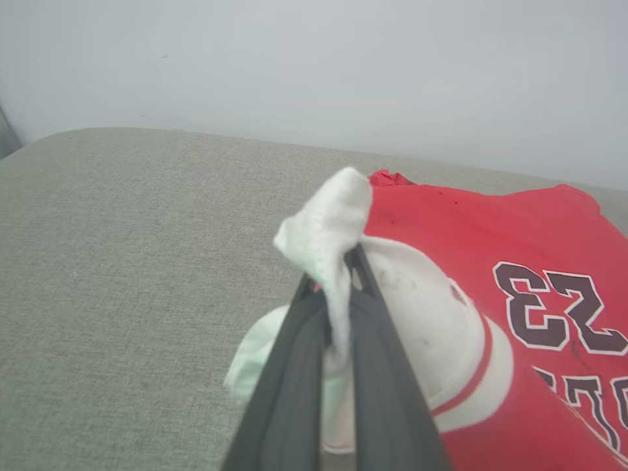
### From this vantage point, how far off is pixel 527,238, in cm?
30.3 cm from the camera.

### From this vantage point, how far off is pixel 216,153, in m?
I'd estimate 0.409 m.

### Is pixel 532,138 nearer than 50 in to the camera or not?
Yep

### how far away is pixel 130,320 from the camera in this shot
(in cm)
Approximately 22.4 cm.

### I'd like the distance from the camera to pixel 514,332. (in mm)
It's about 223 mm away.

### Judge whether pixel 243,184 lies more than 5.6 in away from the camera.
Yep

